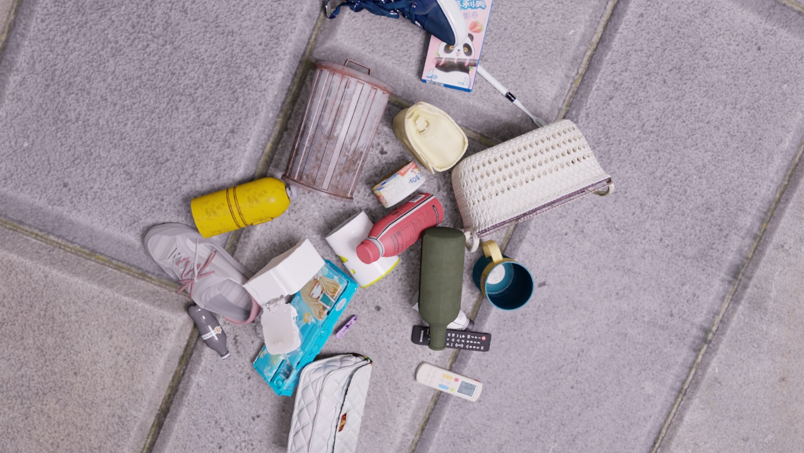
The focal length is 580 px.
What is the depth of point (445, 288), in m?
0.917
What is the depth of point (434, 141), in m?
0.901
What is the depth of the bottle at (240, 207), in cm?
95.2
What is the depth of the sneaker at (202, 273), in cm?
94.9
